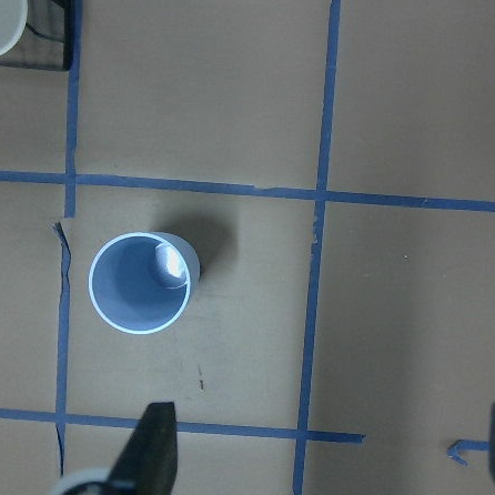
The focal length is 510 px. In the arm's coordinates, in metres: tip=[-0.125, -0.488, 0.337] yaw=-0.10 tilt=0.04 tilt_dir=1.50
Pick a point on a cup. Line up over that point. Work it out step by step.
Cup: at (144, 275)
Going straight down, the gripper lands at: (303, 265)
Error right in the picture ≈ -0.152 m
Error up in the picture ≈ -0.008 m
Picture right, in the arm's axes = (cos(yaw), sin(yaw)) = (cos(-0.10), sin(-0.10)) = (0.995, -0.100)
Picture up, in the arm's axes = (-sin(yaw), cos(yaw)) = (0.100, 0.995)
Move = error right × picture right + error up × picture up = -0.152 × (0.995, -0.100) + (-0.008) × (0.100, 0.995) = (-0.152, 0.007) m
New position = tip + move = (-0.125, -0.488) + (-0.152, 0.007) = (-0.277, -0.481) m
Length of the move = √((-0.152)² + 0.007²) = 0.152 m
Already lined up (within 0.02 m)? 0.152 ≥ 0.02, so no
